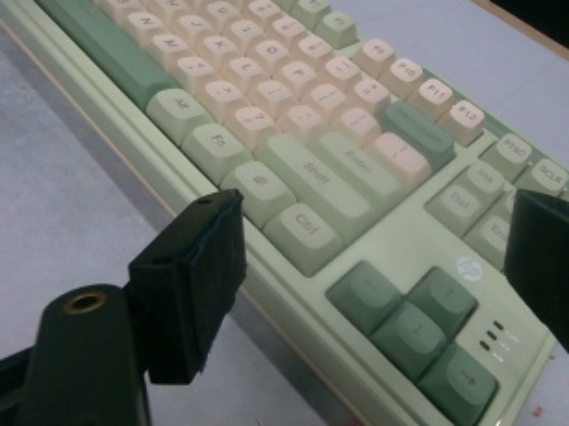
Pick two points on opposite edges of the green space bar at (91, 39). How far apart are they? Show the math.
Physical size: about 1.7 cm
Endpoints: (81, 50), (110, 21)
Size in pixels = sqrt((110 - 81)^2 + (50 - 21)^2) = 41 px
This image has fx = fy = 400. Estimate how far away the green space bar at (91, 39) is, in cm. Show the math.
Depth = focal length * physical size / size in pixels = 400 * 1.7 / 41 = 16.6 cm
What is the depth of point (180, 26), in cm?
18.5
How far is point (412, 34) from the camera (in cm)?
31.9
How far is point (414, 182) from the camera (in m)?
0.163
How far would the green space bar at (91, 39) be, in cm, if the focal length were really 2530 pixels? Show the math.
Depth = focal length * physical size / size in pixels = 2530 * 1.7 / 41 = 104.9 cm
